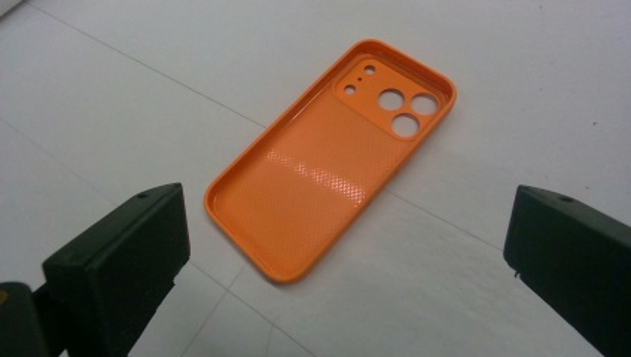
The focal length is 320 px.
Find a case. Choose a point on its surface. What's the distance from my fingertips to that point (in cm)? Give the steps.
Where the fingertips would meet: at (340, 197), depth ≈ 11.2 cm
Case: at (332, 159), depth ≈ 19.4 cm
Forward = object depth - fingertip depth = 19.4 - 11.2 = 8.2 cm
Right of the fingertips ≈ 0.2 cm
Down from the fingertips ≈ -1.7 cm
Straight-line distance = √(forward² + right² + down²) = √(8.2² + 0.2² + (-1.7)²) = 8.4 cm
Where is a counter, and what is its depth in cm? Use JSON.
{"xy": [521, 89], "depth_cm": 20.0}
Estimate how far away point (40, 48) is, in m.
0.268
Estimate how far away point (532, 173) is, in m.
0.179
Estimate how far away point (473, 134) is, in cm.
19.2
